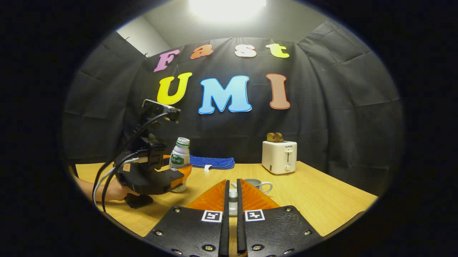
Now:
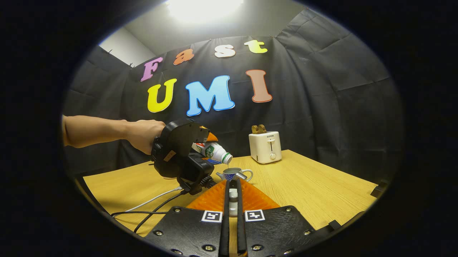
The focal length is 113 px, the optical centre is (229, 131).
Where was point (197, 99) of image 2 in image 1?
[212, 96]
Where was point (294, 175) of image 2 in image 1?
[310, 190]
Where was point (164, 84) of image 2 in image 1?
[177, 77]
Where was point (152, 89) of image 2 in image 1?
[164, 80]
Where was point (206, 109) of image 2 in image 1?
[221, 109]
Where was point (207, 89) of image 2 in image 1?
[224, 88]
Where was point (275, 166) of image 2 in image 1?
[288, 177]
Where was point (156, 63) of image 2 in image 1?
[172, 55]
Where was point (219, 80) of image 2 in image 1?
[237, 79]
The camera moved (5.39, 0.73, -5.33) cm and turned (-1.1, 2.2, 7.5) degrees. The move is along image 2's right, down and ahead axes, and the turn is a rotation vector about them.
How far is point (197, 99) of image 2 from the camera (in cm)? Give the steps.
Match in image 1: (212, 96)
Lens distortion: too large to triangulate
Depth by eye ≈ 76.3 cm
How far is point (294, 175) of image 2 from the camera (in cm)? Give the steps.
Match in image 1: (310, 190)
Lens distortion: too large to triangulate
Depth by eye ≈ 29.8 cm
